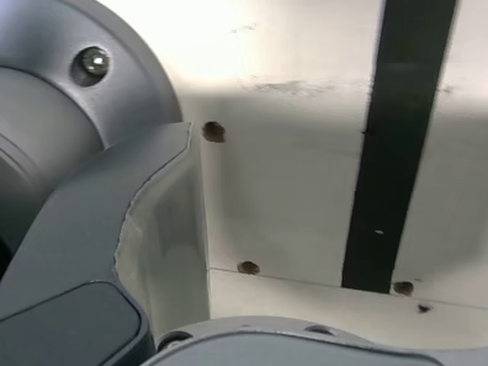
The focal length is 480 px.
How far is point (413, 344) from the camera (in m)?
0.22
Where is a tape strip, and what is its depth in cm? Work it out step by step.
Location: (408, 84)
Edges: (373, 76), (436, 91)
Size in the image = √((436 − 373)² + (91 − 76)²) = 65 px
Actual size ≈ 2.0 cm
Depth = focal length × actual size ÷ size in the image = 480 × 2.0 ÷ 65 = 14.8 cm
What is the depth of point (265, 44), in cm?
15.5
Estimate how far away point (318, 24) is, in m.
0.15
